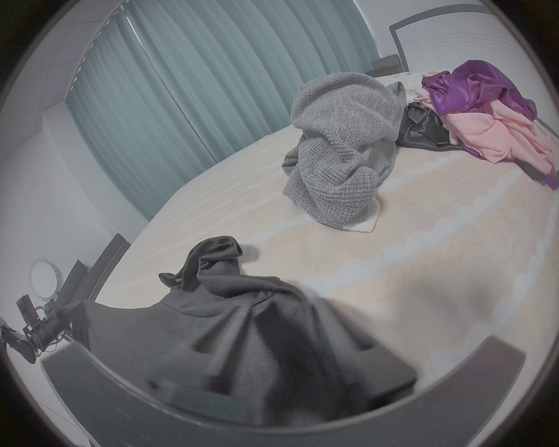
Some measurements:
distant one of point (212, 131), point (325, 255) = point (212, 131)
distant one of point (174, 266), point (209, 149) = point (209, 149)
distant one of point (176, 270), point (350, 263) = point (176, 270)
